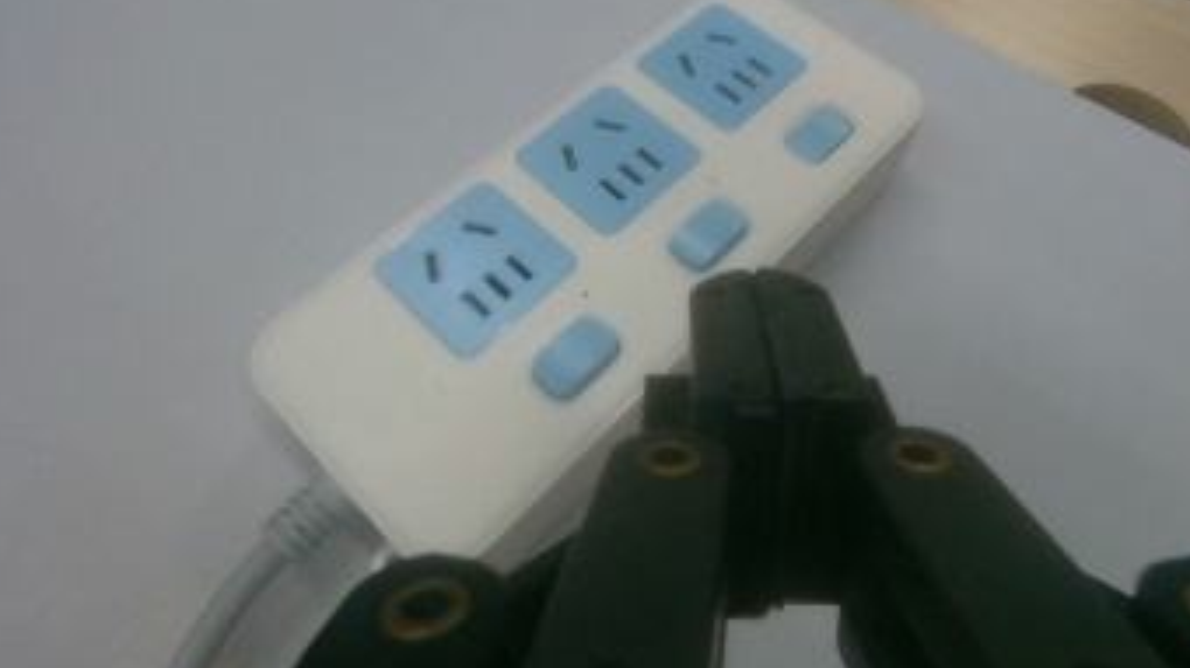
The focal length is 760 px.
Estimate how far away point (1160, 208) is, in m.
0.224
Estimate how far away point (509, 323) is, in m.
0.165
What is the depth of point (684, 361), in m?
0.166
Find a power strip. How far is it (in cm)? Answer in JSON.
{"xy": [456, 365], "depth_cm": 16.1}
